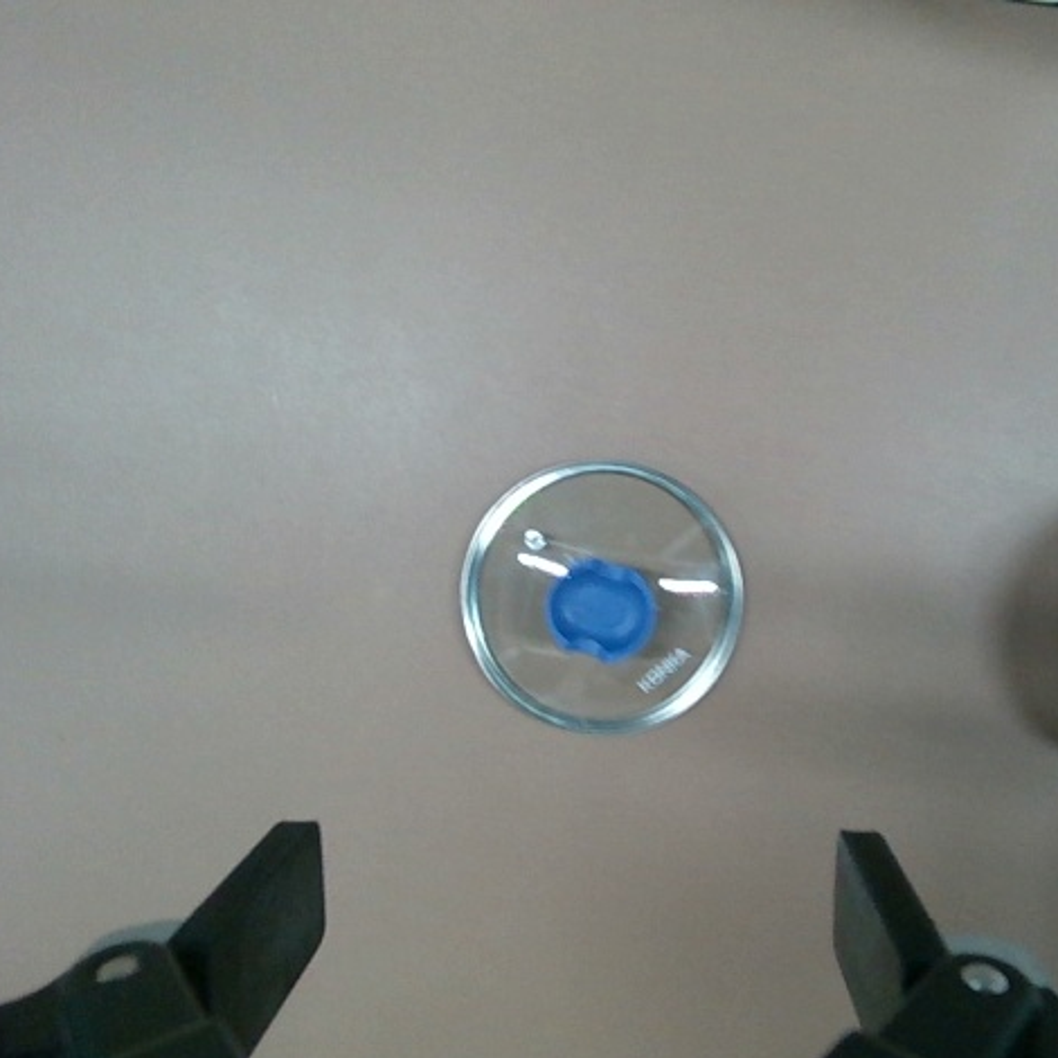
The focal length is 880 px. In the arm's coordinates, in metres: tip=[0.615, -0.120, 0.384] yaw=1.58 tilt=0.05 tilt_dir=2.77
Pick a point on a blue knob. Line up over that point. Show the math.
Blue knob: pixel (599, 602)
Spot straight below the gripper: (607, 640)
Offset right in the image ≈ -0.003 m
Offset up in the image ≈ 0.021 m
Image right, in the arm's axes = (cos(yaw), sin(yaw)) = (cos(1.58), sin(1.58)) = (-0.009, 1.000)
Image up, in the arm's axes = (-sin(yaw), cos(yaw)) = (-1.000, -0.009)
Move = offset right × image right + offset up × image up = -0.003 × (-0.009, 1.000) + 0.021 × (-1.000, -0.009) = (-0.021, -0.003) m
Target = tip + move = (0.615, -0.120) + (-0.021, -0.003) = (0.594, -0.123) m
Distance to move = √((-0.021)² + (-0.003)²) = 0.021 m
Lined up to begin with (within 0.02 m)? 0.021 ≥ 0.02, so no
